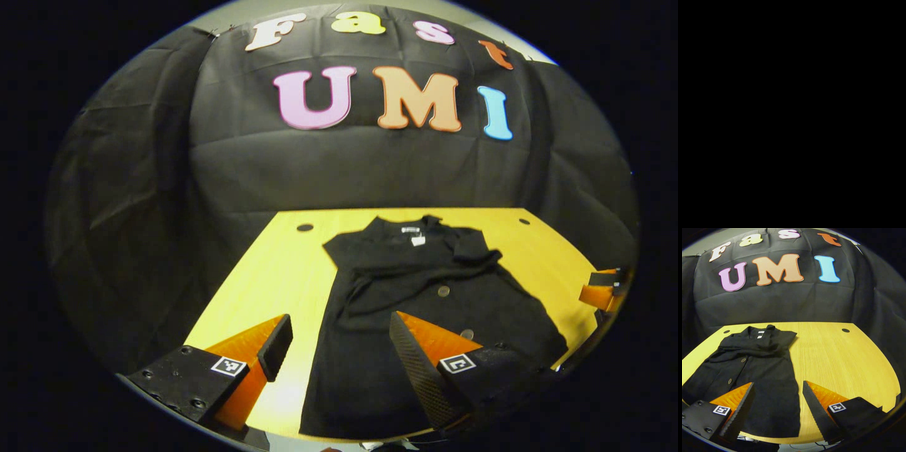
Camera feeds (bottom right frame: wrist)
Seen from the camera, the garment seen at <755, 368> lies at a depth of 0.313 m.
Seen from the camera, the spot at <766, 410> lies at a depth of 0.177 m.
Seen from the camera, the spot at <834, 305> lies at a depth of 0.708 m.
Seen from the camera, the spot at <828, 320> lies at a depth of 0.774 m.
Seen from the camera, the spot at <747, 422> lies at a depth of 0.138 m.
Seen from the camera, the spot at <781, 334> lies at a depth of 0.545 m.
